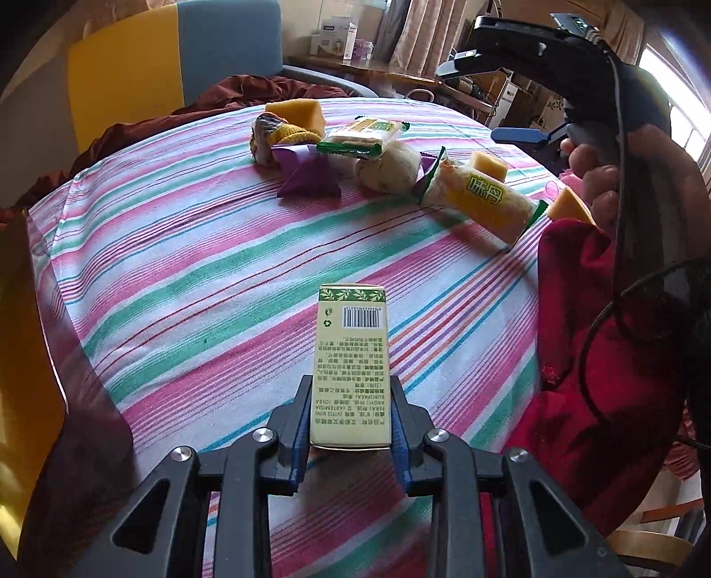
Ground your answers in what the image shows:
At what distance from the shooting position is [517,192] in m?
0.187

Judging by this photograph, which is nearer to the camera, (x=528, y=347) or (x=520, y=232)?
(x=528, y=347)

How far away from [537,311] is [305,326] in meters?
0.187

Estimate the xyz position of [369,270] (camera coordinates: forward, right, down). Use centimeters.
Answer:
(18.1, 1.3, -2.7)

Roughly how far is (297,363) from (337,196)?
155 mm

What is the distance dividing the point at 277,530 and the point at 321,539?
0.020 m

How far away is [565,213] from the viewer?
0.907 ft

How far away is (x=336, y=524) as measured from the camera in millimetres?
97

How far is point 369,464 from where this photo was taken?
0.115 m

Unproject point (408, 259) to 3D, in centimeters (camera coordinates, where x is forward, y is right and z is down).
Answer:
(19.4, 4.3, -3.7)

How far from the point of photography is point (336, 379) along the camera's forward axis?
3.89 inches

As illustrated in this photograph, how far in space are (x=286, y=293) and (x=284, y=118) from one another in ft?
0.695

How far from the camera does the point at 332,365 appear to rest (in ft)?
0.332

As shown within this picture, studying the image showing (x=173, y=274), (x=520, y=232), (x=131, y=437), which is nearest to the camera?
(x=131, y=437)

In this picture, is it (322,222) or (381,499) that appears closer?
(381,499)

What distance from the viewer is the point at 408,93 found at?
32.84 inches

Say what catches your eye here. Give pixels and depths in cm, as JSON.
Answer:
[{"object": "pale green carton", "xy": [351, 356], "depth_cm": 10.2}, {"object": "striped tablecloth", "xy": [178, 276], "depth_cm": 15.2}]

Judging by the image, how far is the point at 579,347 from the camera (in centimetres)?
14.5
